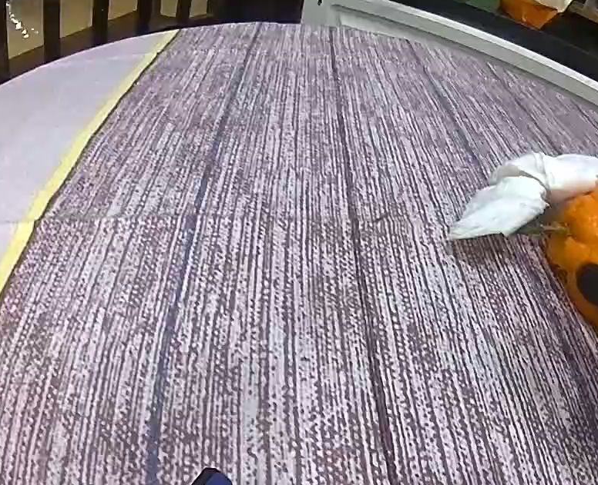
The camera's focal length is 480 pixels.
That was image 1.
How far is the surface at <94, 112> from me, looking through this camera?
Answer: about 30.7 cm
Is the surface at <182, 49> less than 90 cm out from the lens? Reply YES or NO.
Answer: YES
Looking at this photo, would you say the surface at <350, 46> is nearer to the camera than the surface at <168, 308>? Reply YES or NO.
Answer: NO
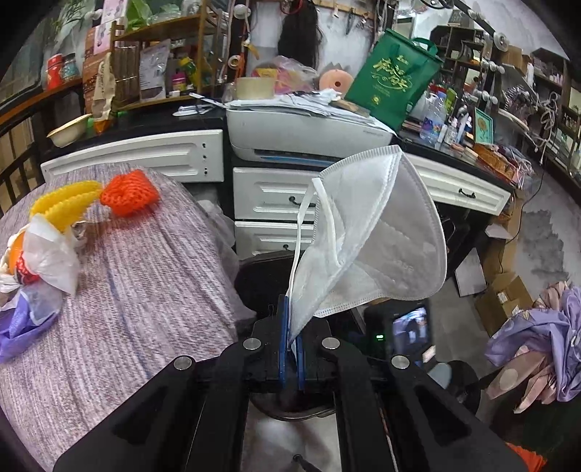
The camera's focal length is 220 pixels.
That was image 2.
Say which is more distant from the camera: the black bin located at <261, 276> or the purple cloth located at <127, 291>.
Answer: the black bin
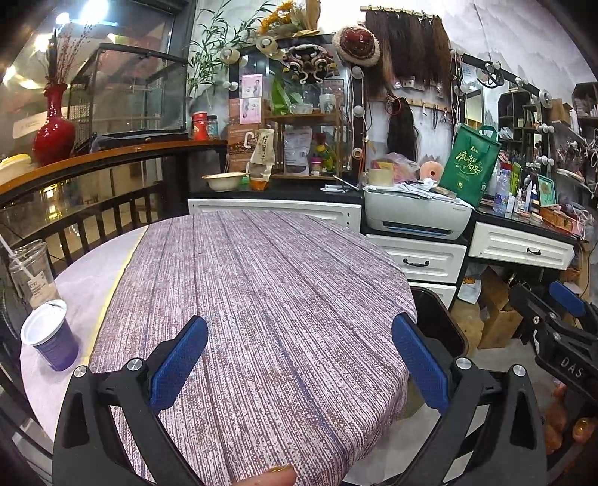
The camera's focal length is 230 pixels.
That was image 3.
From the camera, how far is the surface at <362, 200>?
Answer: about 78.7 cm
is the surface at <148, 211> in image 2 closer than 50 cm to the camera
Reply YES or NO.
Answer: YES
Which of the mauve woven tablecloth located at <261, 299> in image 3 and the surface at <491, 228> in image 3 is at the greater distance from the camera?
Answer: the surface at <491, 228> in image 3
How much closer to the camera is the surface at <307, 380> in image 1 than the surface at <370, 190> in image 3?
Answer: 59.4 cm
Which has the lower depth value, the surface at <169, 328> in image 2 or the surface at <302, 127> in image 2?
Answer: the surface at <169, 328> in image 2
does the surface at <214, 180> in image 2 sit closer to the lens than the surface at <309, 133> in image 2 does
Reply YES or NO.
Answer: NO
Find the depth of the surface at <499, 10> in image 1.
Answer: about 59.9 cm
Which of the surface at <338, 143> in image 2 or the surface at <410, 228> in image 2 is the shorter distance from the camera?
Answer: the surface at <410, 228> in image 2
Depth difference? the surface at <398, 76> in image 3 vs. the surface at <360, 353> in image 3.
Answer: about 60.7 cm
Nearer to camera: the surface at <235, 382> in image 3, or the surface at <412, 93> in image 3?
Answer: the surface at <235, 382> in image 3
